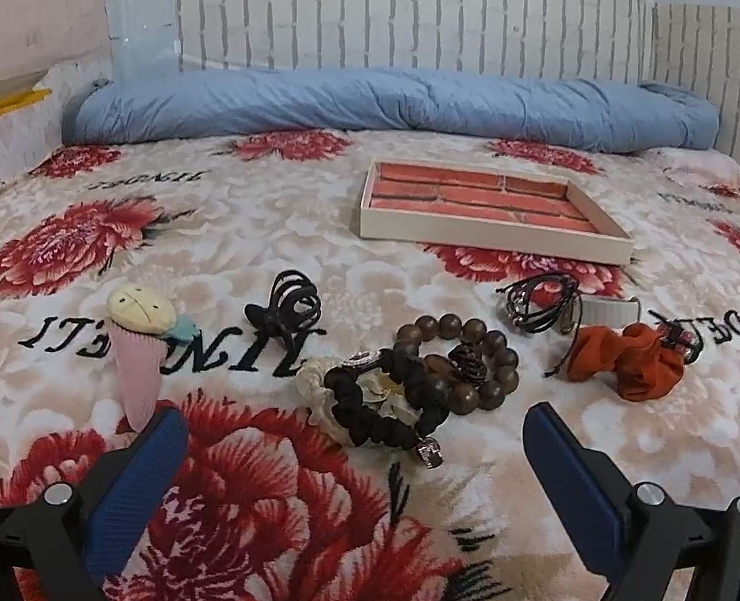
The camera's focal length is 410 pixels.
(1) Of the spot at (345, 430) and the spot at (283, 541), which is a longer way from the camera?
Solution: The spot at (345, 430).
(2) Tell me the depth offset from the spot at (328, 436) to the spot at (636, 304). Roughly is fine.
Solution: 55 millimetres.
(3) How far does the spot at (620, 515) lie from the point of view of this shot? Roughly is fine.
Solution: 63 millimetres.
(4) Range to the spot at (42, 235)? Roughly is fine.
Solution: 442 millimetres.
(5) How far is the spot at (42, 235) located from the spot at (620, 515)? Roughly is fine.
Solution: 658 millimetres.
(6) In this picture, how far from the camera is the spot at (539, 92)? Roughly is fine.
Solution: 970 millimetres.
